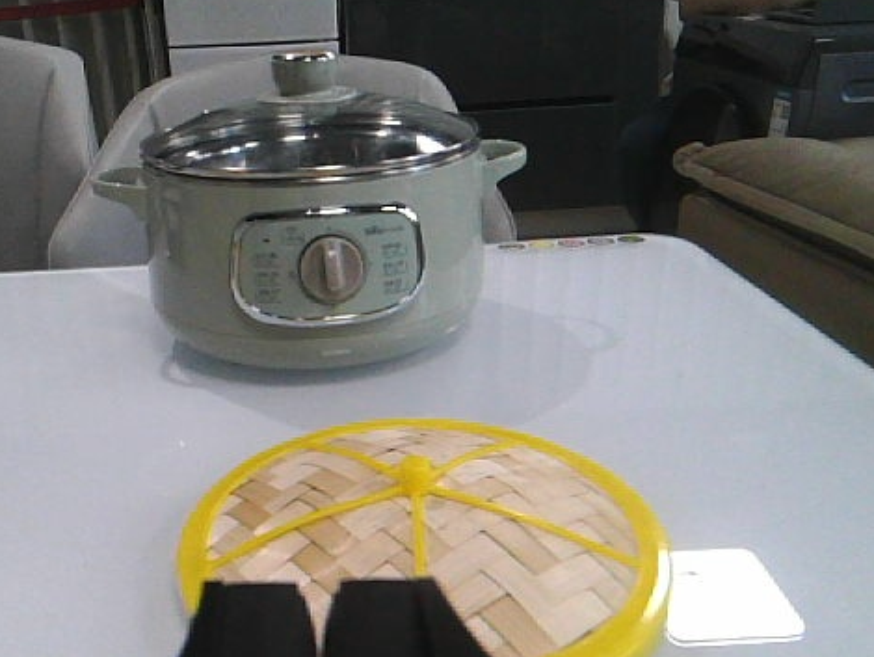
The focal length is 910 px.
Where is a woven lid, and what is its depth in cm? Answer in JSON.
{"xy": [545, 551], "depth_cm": 38.1}
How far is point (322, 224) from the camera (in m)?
0.549
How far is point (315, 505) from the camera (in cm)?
41.5
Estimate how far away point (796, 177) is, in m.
1.369
